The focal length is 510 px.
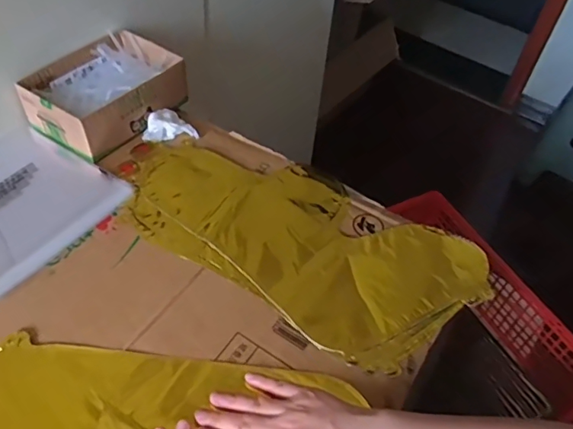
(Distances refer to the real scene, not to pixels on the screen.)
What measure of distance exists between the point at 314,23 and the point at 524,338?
3.066 ft

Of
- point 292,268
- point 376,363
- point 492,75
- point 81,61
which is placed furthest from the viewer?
point 492,75

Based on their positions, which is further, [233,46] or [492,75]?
[492,75]

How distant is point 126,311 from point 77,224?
0.451 feet

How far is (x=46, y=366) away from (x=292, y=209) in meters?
0.310

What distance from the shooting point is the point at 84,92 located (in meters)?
0.684

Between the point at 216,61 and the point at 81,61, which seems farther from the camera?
the point at 216,61

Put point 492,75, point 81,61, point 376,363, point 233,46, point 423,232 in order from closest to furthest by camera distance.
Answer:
point 376,363
point 423,232
point 81,61
point 233,46
point 492,75

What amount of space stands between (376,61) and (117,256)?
60.01 inches

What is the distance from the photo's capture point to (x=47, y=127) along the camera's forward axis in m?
0.678

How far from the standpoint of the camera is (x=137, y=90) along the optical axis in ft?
2.201

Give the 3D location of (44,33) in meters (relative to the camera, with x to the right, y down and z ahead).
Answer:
(-0.351, -0.262, 0.743)

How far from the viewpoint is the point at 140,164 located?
26.25 inches

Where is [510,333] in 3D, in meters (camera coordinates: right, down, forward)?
(0.435, 0.232, 0.996)

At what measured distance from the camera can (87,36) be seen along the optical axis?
786 mm

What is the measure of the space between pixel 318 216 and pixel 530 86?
6.850 feet

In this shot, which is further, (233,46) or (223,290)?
(233,46)

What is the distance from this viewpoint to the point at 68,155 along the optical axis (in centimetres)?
68.3

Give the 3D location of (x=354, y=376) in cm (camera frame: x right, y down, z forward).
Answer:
(6.6, 15.8, 49.9)

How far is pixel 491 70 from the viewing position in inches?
102.81

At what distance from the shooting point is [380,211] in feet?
2.139

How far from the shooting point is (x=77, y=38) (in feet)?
2.537

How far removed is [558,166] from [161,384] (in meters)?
2.022
